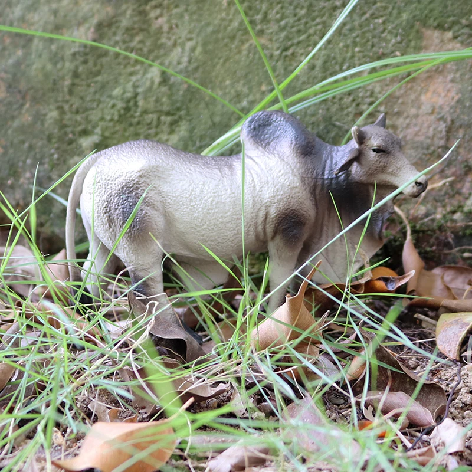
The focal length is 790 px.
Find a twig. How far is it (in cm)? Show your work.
Pixel: (445, 411)
Edges: (407, 451), (459, 363)
Size in the image = sqrt((459 - 407)^2 + (451 - 363)^2) = 102 px
Physical size: about 3.4 cm
Distance = focal length * physical size / size in the image = 790 * 3.4 / 102 = 26.3 cm
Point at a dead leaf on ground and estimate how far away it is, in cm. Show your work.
Pixel: (356, 288)
Edges: (304, 301), (413, 272)
Size in the image = sqrt((413 - 304)^2 + (301 - 272)^2) = 113 px
Physical size: about 4.7 cm
Distance = focal length * physical size / size in the image = 790 * 4.7 / 113 = 32.9 cm
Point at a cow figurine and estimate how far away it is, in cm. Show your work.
Pixel: (213, 205)
Edges: (66, 226), (426, 182)
Size in the image = sqrt((426 - 66)^2 + (226 - 182)^2) = 363 px
Physical size: about 14.6 cm
Distance = focal length * physical size / size in the image = 790 * 14.6 / 363 = 31.8 cm
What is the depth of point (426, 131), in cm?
37.0
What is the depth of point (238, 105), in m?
0.38
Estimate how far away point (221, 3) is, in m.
0.38
